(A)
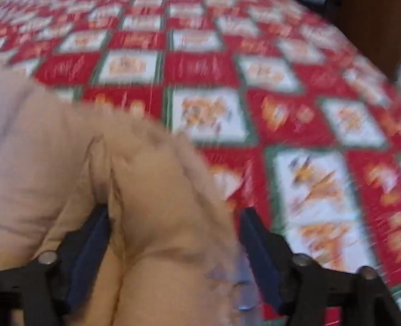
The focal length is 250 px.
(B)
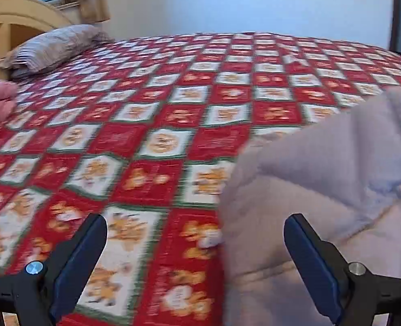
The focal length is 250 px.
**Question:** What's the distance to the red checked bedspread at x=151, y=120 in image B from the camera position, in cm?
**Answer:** 48.8 centimetres.

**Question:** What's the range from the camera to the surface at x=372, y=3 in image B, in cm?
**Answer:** 137.4 centimetres.

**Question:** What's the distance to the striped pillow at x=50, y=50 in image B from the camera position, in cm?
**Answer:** 90.9 centimetres.

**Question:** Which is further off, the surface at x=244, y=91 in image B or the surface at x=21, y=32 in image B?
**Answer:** The surface at x=21, y=32 in image B.

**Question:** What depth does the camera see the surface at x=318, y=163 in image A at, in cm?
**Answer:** 22.1 centimetres.

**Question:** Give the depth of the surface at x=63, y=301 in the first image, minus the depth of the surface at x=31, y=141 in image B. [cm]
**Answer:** -41.4 centimetres.

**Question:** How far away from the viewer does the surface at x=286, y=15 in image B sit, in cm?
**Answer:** 164.3 centimetres.

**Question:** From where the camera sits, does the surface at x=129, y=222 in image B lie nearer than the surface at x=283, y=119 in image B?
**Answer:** Yes.

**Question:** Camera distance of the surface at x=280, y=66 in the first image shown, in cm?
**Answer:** 33.6 centimetres.

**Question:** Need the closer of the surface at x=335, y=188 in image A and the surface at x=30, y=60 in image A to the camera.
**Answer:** The surface at x=335, y=188 in image A.

